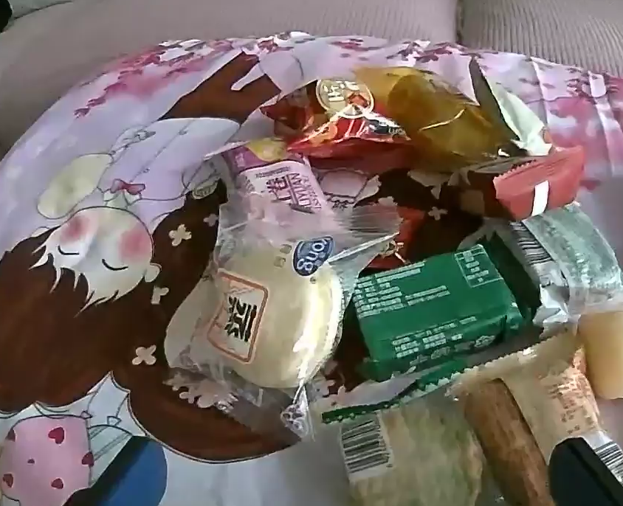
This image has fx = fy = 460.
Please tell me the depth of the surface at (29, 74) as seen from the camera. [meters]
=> 0.610
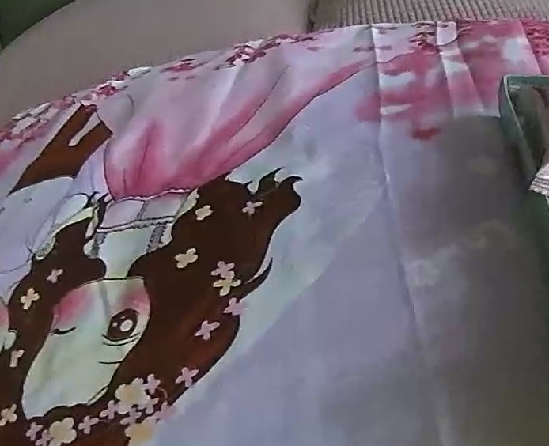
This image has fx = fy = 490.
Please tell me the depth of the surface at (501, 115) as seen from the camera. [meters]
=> 0.270
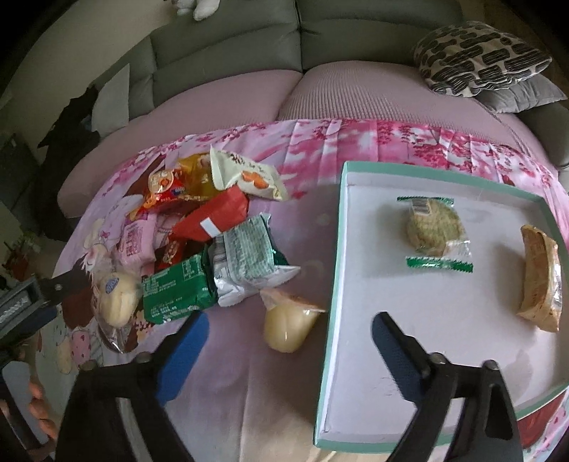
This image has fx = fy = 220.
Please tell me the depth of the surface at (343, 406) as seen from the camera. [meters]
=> 0.118
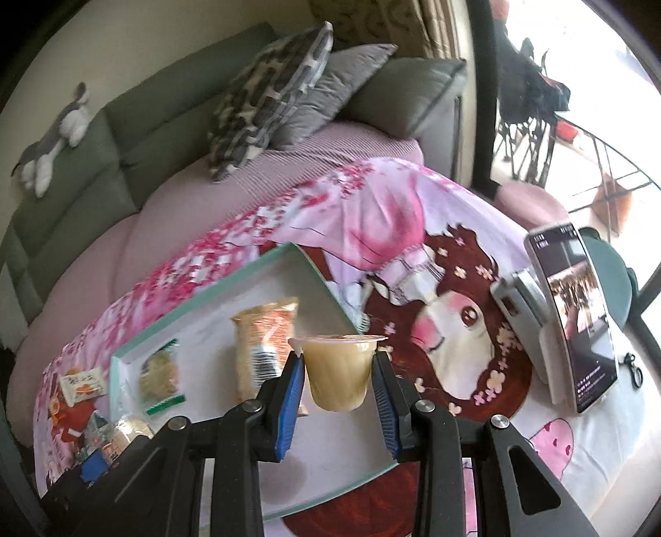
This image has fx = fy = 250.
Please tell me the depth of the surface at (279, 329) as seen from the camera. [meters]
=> 0.200
